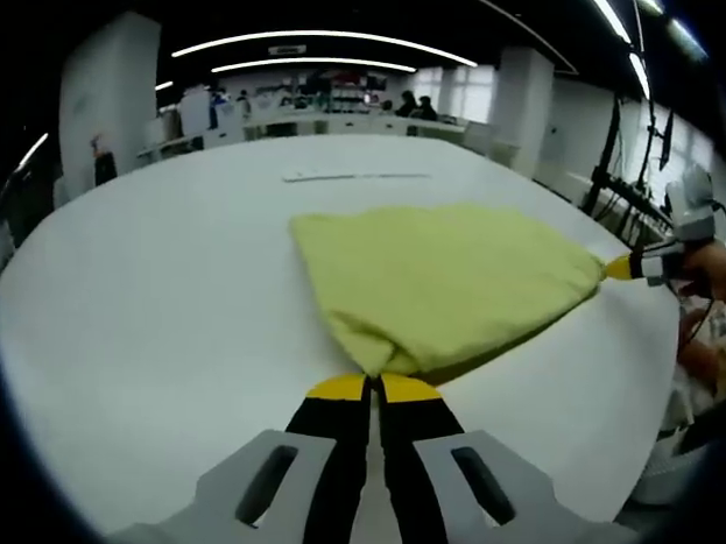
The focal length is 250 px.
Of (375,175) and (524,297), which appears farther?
(375,175)

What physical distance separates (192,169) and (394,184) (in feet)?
1.754

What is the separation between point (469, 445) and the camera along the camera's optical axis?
0.177ft

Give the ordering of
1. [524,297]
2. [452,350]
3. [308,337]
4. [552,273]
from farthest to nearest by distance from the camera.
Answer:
[552,273]
[524,297]
[308,337]
[452,350]

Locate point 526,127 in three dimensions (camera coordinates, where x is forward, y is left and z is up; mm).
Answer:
(2929, -2698, 2410)

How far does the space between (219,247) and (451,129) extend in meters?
3.133

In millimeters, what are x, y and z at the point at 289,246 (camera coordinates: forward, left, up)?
(237, 73, 25)

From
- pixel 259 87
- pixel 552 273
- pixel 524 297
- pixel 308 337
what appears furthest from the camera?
pixel 259 87

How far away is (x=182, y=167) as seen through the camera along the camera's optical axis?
21.69 inches

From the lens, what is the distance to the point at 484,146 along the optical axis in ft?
6.292

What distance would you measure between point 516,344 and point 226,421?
0.654ft

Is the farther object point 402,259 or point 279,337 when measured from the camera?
point 402,259

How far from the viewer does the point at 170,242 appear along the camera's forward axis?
23.3 centimetres

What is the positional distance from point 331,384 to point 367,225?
185mm

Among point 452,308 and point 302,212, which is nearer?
point 452,308

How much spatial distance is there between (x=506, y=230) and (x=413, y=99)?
4.161m

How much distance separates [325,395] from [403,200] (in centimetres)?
30.8

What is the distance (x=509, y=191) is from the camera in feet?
1.531

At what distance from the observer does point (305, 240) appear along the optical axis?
22.6 cm

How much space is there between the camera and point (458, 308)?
164 millimetres

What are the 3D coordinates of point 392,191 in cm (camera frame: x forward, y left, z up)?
(37.3, -4.5, 12.6)

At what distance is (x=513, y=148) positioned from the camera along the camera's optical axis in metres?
3.155

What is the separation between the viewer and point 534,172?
376.3 centimetres
